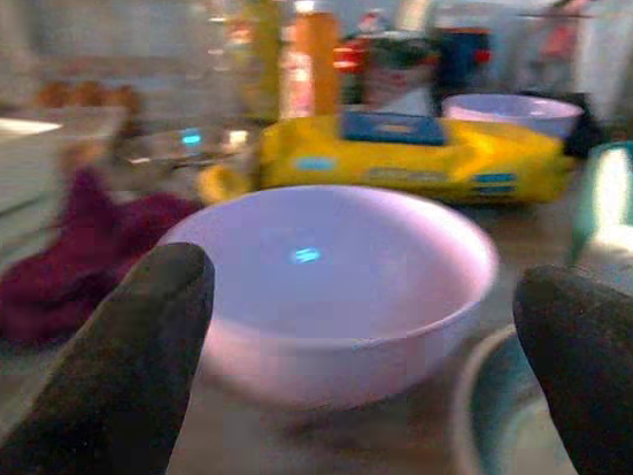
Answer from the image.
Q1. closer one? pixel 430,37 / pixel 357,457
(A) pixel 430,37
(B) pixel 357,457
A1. B

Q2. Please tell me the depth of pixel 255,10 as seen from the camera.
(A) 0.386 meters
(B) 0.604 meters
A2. B

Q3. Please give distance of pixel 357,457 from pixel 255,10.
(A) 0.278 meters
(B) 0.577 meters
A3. B

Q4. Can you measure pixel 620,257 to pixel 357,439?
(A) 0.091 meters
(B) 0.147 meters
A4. B

